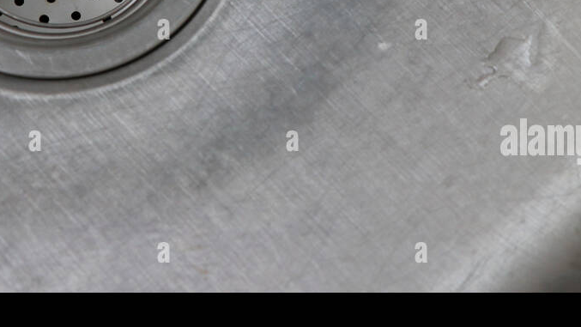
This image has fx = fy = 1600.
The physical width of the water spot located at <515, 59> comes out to 0.02 m.
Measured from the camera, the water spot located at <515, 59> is 0.48 m away.
